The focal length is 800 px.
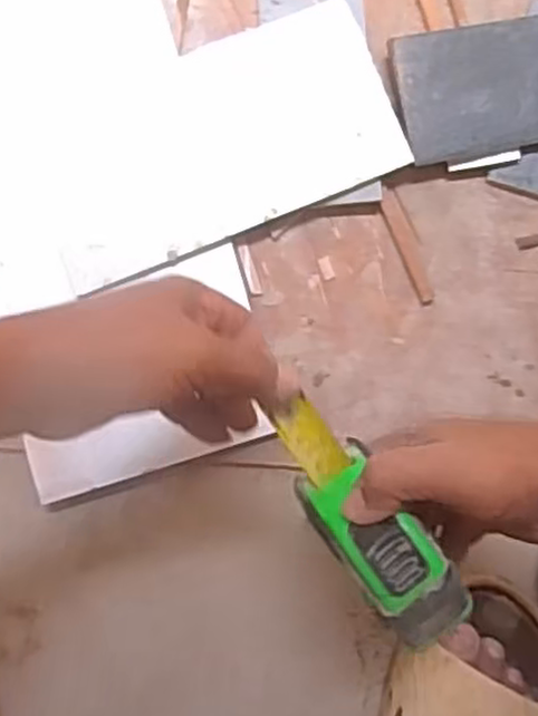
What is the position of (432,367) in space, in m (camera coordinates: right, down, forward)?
(0.118, 0.005, 0.574)

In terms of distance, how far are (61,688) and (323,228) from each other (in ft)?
1.163

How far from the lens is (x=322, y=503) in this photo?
40.9 centimetres

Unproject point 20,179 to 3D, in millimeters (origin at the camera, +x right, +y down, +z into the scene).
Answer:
(-171, -126, 556)

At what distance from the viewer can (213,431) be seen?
42.5 centimetres

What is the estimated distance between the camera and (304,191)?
55.1cm

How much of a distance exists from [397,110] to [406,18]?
81 millimetres

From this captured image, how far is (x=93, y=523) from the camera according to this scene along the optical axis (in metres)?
0.574

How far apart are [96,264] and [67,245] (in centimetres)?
2.5

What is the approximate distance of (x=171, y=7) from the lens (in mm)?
557

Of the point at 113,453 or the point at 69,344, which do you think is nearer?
the point at 69,344

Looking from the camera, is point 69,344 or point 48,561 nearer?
point 69,344

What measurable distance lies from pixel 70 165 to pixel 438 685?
16.29 inches

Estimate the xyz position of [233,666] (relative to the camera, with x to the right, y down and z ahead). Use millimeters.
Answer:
(-21, 200, 568)

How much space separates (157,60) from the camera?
554mm

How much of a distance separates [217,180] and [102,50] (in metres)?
0.126

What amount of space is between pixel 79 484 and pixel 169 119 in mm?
256

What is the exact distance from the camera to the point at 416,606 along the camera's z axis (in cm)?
38.9

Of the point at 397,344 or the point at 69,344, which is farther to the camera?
the point at 397,344

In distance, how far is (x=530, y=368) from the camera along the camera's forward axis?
56.9 centimetres

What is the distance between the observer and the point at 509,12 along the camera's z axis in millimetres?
570
